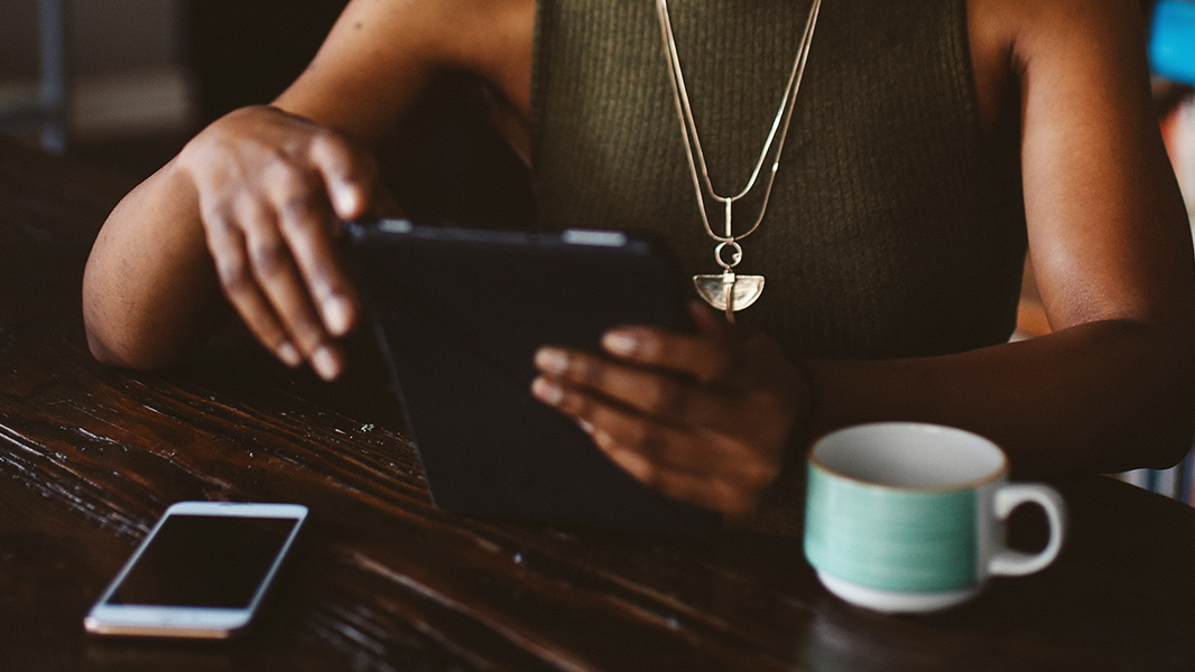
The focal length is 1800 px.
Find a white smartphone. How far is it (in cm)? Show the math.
Pixel: (198, 569)
Edges: (86, 630), (308, 509)
Apparent size = sqrt((308 - 86)^2 + (630 - 509)^2) = 253 px
Real size: about 11.6 cm
Distance = focal length * real size / apparent size = 1800 * 11.6 / 253 = 82.5 cm
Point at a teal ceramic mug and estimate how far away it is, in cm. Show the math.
Pixel: (916, 515)
Edges: (808, 509), (1064, 524)
Apparent size = sqrt((1064 - 808)^2 + (524 - 509)^2) = 256 px
Real size: about 11.1 cm
Distance = focal length * real size / apparent size = 1800 * 11.1 / 256 = 78.0 cm
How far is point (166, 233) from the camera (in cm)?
108.4
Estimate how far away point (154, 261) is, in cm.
109.5
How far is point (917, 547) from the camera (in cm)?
76.9
